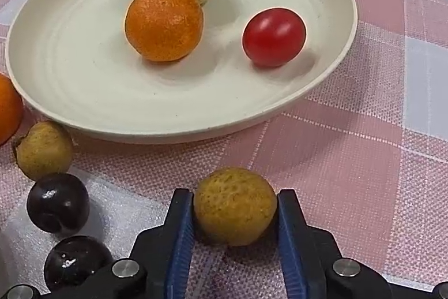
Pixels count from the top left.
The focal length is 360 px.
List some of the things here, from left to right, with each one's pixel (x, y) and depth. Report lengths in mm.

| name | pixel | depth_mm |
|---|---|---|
| black round fruit | [56, 202] | 114 |
| black round fruit | [75, 258] | 100 |
| red cherry tomato | [274, 37] | 161 |

